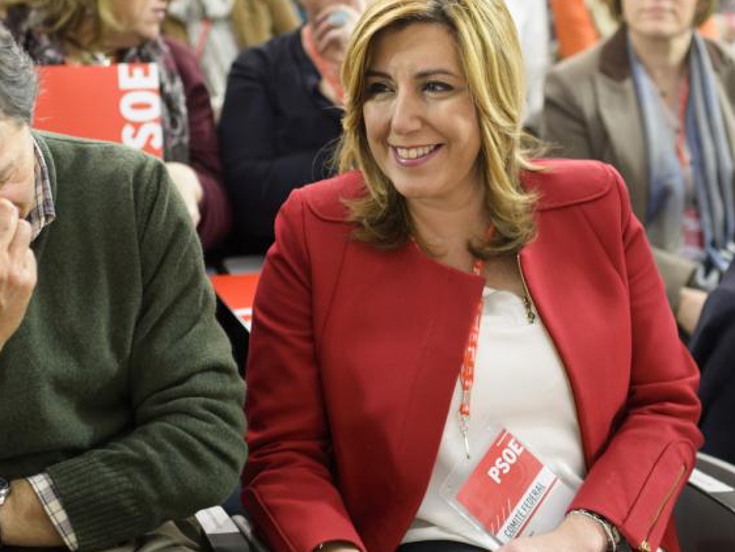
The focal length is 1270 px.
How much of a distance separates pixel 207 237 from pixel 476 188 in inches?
45.0

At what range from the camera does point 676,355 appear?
2.08m

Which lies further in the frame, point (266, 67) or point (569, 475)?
point (266, 67)

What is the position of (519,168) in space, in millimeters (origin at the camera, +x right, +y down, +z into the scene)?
(249, -176, 2068)

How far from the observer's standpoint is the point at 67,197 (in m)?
1.85

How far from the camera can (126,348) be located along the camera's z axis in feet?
6.07

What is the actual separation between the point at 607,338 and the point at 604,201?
0.23 m

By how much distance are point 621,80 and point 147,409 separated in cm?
206

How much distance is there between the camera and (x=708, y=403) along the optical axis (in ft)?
7.91

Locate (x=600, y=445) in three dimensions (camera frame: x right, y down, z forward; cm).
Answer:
(37, 27, 201)

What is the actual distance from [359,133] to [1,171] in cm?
62

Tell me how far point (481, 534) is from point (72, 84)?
1249mm

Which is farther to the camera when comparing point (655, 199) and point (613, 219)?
point (655, 199)

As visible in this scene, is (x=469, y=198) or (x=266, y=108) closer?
(x=469, y=198)

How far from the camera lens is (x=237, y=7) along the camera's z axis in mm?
4393

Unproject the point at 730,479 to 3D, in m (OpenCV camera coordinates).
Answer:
(0.62, 0.35, 2.15)

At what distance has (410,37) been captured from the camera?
1944 mm

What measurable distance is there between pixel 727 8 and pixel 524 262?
14.5ft

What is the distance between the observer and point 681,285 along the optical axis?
10.4ft

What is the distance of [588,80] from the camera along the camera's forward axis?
345cm

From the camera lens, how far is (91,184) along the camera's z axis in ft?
6.12
